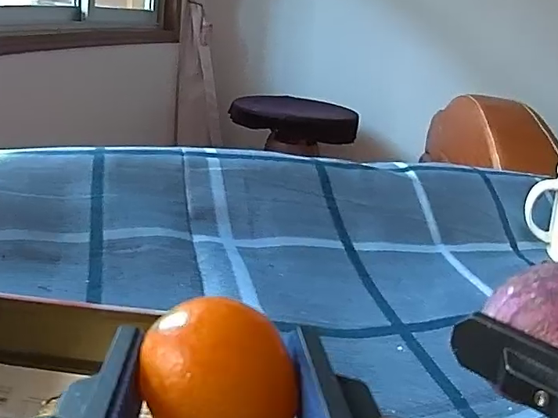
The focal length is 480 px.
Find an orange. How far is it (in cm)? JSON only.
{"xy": [219, 387], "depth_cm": 9.4}
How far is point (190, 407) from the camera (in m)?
0.093
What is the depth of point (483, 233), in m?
0.438
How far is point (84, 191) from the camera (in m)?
0.390
